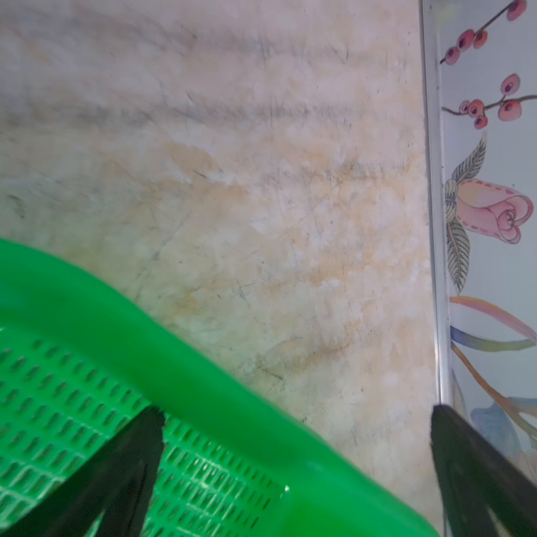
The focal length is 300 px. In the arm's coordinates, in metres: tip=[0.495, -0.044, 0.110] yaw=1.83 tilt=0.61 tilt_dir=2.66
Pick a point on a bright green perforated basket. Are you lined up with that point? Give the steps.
Bright green perforated basket: pixel (21, 360)
Spot straight below the gripper: (231, 345)
Error right in the image ≈ -0.093 m
Error up in the image ≈ 0.008 m (measured parallel to the ground, though from here the point appears below the landing spot)
Image right, in the arm's axes = (cos(yaw), sin(yaw)) = (cos(1.83), sin(1.83)) = (-0.256, 0.967)
Image up, in the arm's axes = (-sin(yaw), cos(yaw)) = (-0.967, -0.256)
Move = error right · image right + error up · image up = -0.093 · (-0.256, 0.967) + 0.008 · (-0.967, -0.256) = (0.016, -0.092) m
Goal = tip + move = (0.495, -0.044) + (0.016, -0.092) = (0.511, -0.136) m
Length of the move = √(0.016² + (-0.092)²) = 0.093 m
Lined up (within 0.02 m)? 0.093 ≥ 0.02, so no
